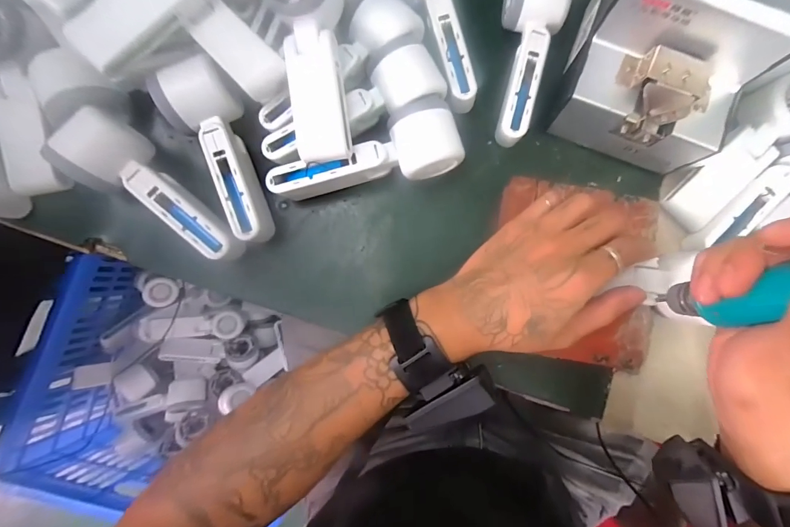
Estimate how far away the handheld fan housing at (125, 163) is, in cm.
31.8
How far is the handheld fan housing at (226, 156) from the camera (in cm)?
33.6
